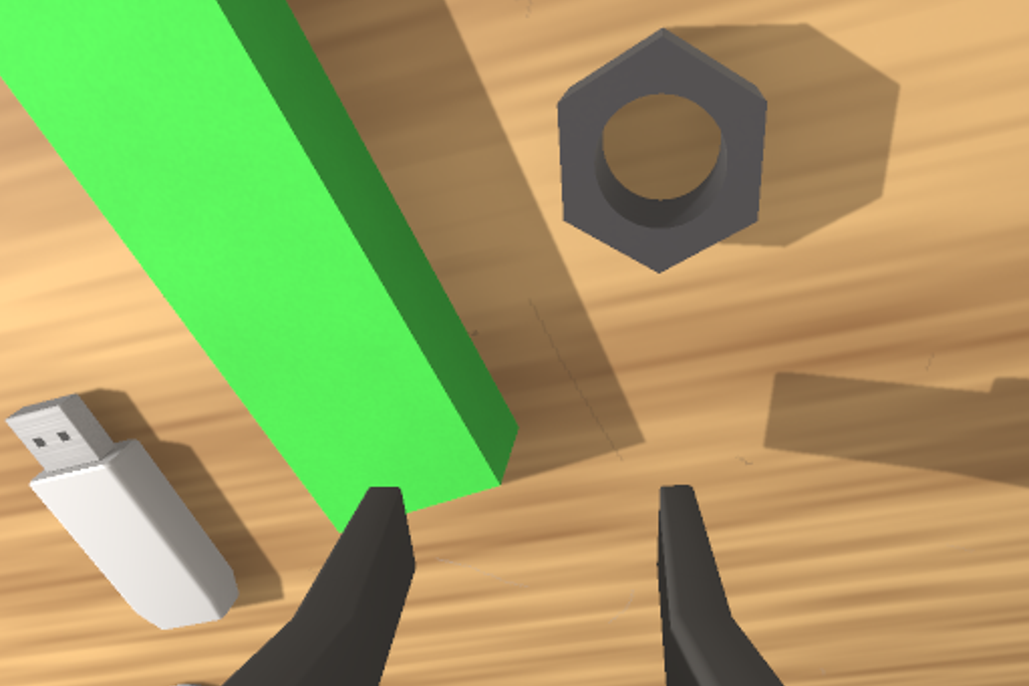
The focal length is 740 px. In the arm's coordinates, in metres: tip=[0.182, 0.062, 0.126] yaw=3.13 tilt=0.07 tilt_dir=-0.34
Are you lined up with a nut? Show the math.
Nut: pixel (681, 216)
Where the gripper would land: (568, 382)
Error right in the picture ≈ 0.018 m
Error up in the picture ≈ 0.032 m
Picture right, in the arm's axes = (cos(yaw), sin(yaw)) = (cos(3.13), sin(3.13)) = (-1.000, 0.012)
Picture up, in the arm's axes = (-sin(yaw), cos(yaw)) = (-0.012, -1.000)
Move = error right · picture right + error up · picture up = 0.018 · (-1.000, 0.012) + 0.032 · (-0.012, -1.000) = (-0.018, -0.032) m
Goal = tip + move = (0.182, 0.062) + (-0.018, -0.032) = (0.164, 0.030) m
Length of the move = √((-0.018)² + (-0.032)²) = 0.037 m
Lined up (within 0.02 m)? 0.037 ≥ 0.02, so no
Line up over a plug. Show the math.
Plug: pixel (125, 516)
Where the gripper would land: (568, 382)
Error right in the picture ≈ -0.082 m
Error up in the picture ≈ -0.026 m
Picture right, in the arm's axes = (cos(yaw), sin(yaw)) = (cos(3.13), sin(3.13)) = (-1.000, 0.012)
Picture up, in the arm's axes = (-sin(yaw), cos(yaw)) = (-0.012, -1.000)
Move = error right · picture right + error up · picture up = -0.082 · (-1.000, 0.012) + (-0.026) · (-0.012, -1.000) = (0.082, 0.025) m
Goal = tip + move = (0.182, 0.062) + (0.082, 0.025) = (0.264, 0.087) m
Length of the move = √(0.082² + 0.025²) = 0.086 m
Lined up before the move (within 0.02 m)? 0.086 ≥ 0.02, so no
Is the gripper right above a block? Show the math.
Block: pixel (248, 198)
Where the gripper would land: (568, 382)
Error right in the picture ≈ -0.038 m
Error up in the picture ≈ 0.036 m
Picture right, in the arm's axes = (cos(yaw), sin(yaw)) = (cos(3.13), sin(3.13)) = (-1.000, 0.012)
Picture up, in the arm's axes = (-sin(yaw), cos(yaw)) = (-0.012, -1.000)
Move = error right · picture right + error up · picture up = -0.038 · (-1.000, 0.012) + 0.036 · (-0.012, -1.000) = (0.038, -0.036) m
Goal = tip + move = (0.182, 0.062) + (0.038, -0.036) = (0.220, 0.026) m
Length of the move = √(0.038² + (-0.036)²) = 0.052 m
Lined up (within 0.02 m)? 0.052 ≥ 0.02, so no
